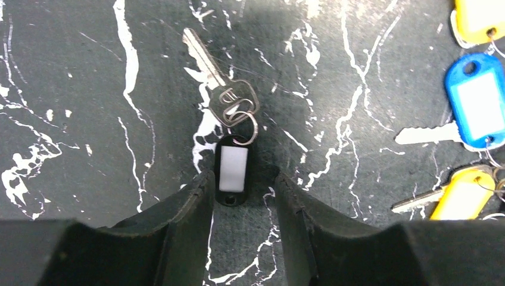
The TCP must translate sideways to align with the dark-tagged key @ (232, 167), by 0.6 cm to the left.
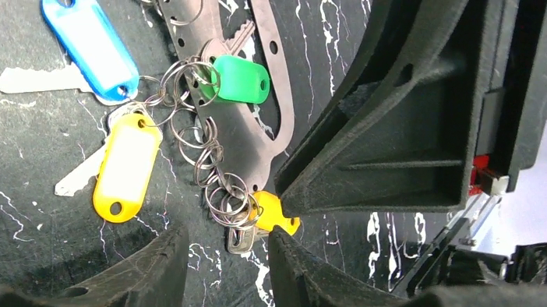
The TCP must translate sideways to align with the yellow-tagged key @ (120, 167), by 4.6 cm to the left.
